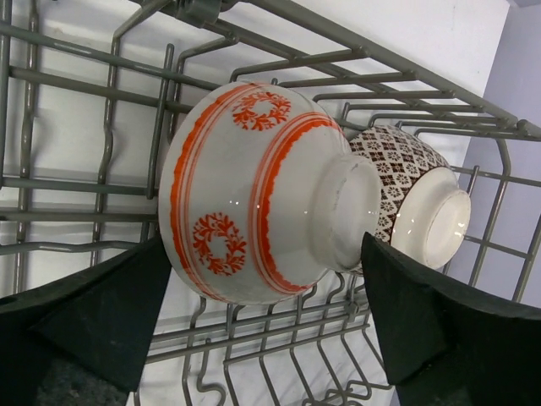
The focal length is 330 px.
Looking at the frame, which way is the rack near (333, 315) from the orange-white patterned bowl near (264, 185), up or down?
down
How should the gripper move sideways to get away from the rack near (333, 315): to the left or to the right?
left
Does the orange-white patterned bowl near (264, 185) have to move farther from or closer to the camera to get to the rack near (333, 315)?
farther
